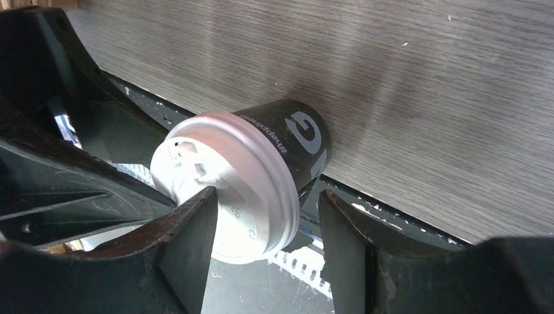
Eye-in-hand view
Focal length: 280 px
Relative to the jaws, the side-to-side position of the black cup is 1 cm to the right.
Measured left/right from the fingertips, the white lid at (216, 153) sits 2 cm to the left.
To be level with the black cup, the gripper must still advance 4 cm.
